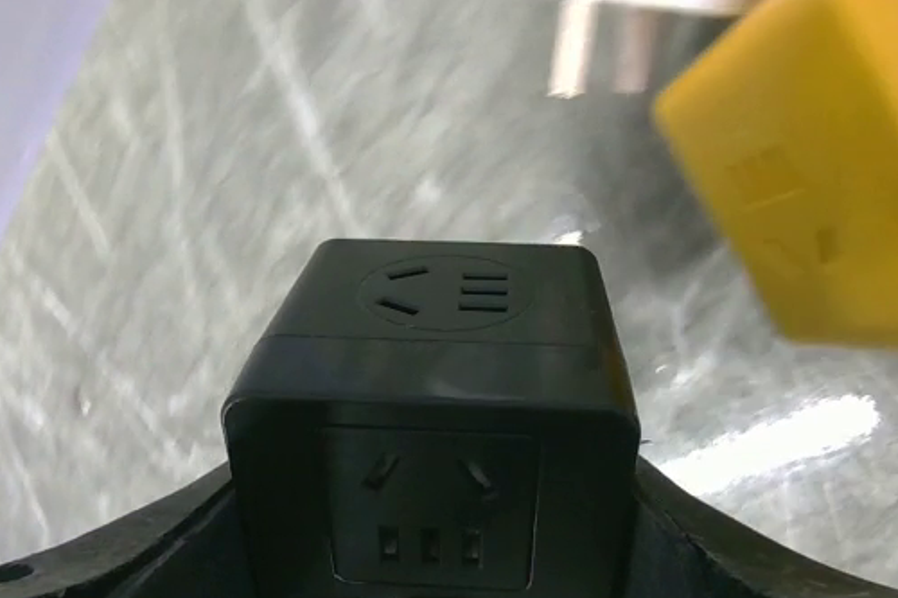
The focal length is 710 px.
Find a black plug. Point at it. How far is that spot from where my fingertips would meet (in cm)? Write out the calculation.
Where the fingertips would meet: at (442, 450), depth ≈ 14.9 cm
Black plug: at (431, 424), depth ≈ 9.3 cm
Ahead = object depth - fingertip depth = 9.3 - 14.9 = -5.6 cm
Right of the fingertips ≈ 0.1 cm
Down from the fingertips ≈ -1.0 cm
Distance = √(ahead² + right² + down²) = √((-5.6)² + 0.1² + (-1.0)²) = 5.7 cm
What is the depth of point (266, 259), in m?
0.27
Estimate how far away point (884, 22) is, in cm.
8.4
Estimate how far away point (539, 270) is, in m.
0.13
